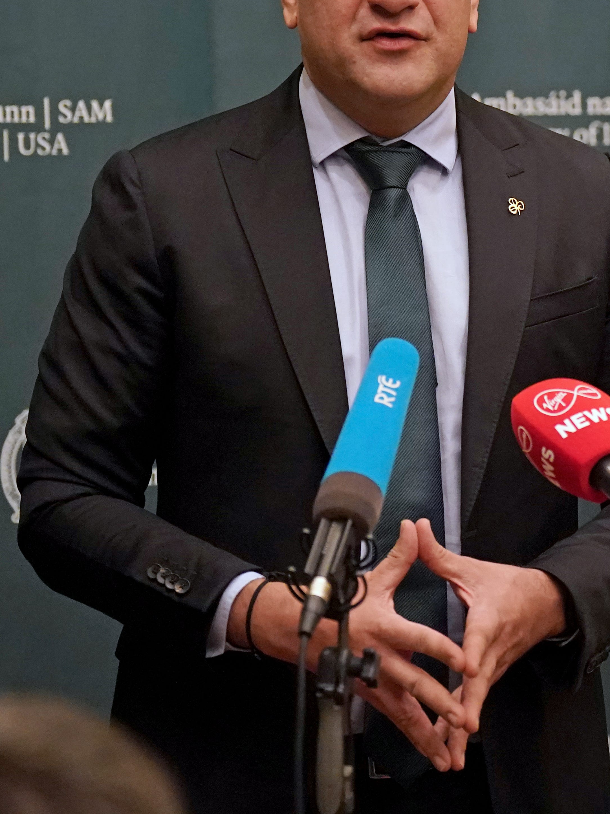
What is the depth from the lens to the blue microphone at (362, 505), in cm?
314.3
